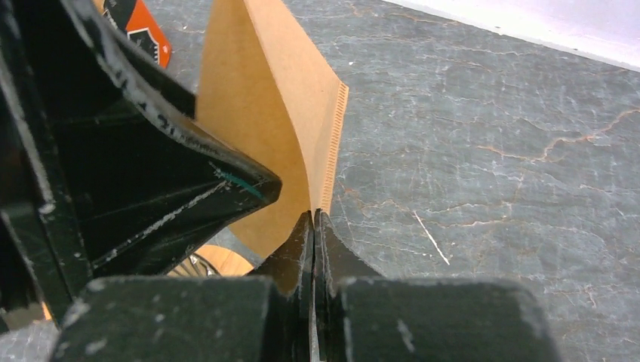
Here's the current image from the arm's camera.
Operator: Distance of the surface at x=551, y=45 from the lens?
Robot: 0.443 metres.
Operator: Please report how much more distance separates the camera from the surface at x=354, y=82 than from the surface at x=87, y=225.
Robot: 0.347 metres.
Operator: Looking at this photo, what's the depth of the surface at x=332, y=194?
Robot: 0.387 metres.
Operator: Give me the range from the camera to the surface at x=476, y=61.
Robot: 0.438 metres.
Operator: How far into the scene is the surface at x=203, y=23, counting from the camera?
Robot: 0.482 metres.
Operator: Along the viewing direction, how far away is the surface at x=484, y=265?
Robot: 0.353 metres.
Operator: need distance the surface at x=354, y=82 to the surface at x=203, y=23
Robot: 0.246 metres.
